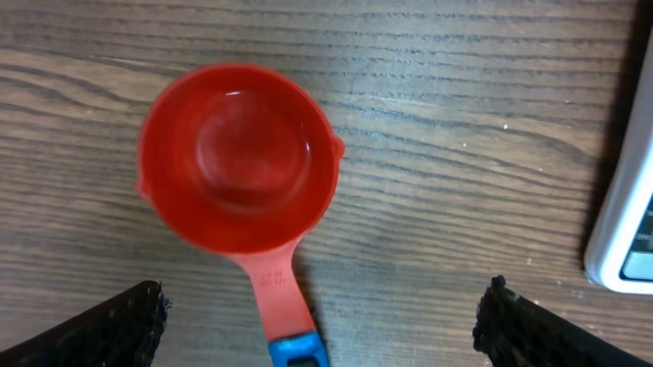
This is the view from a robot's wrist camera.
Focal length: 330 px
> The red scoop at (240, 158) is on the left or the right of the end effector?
left
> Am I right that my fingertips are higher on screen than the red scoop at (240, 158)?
no
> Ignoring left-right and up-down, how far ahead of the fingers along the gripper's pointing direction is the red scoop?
5.5 cm
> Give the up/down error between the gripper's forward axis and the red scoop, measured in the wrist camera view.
2.2 cm up
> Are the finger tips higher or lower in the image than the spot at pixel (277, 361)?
higher
